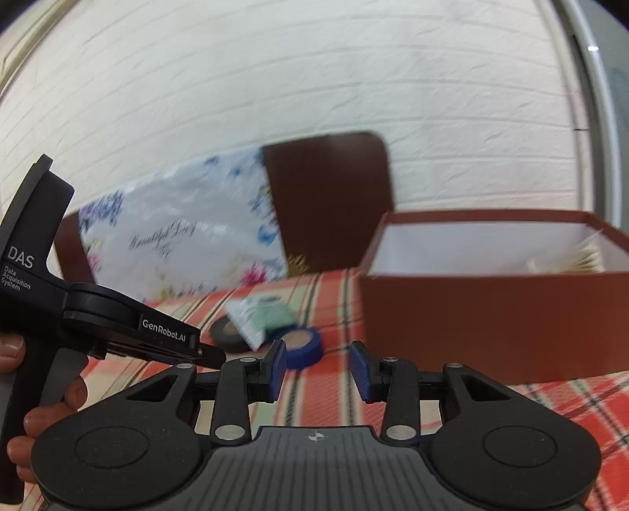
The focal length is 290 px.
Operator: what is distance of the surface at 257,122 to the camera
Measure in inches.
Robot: Roughly 18.3 inches from the viewpoint.
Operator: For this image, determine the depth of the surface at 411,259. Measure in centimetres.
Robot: The camera is 36.1 centimetres from the surface at 411,259.
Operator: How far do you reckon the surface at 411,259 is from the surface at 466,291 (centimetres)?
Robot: Just about 19.4 centimetres.
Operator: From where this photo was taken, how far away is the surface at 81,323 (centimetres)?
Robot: 10.8 centimetres from the camera.
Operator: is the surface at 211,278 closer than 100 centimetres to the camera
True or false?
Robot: True
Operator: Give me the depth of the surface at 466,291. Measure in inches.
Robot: About 6.7 inches from the camera.
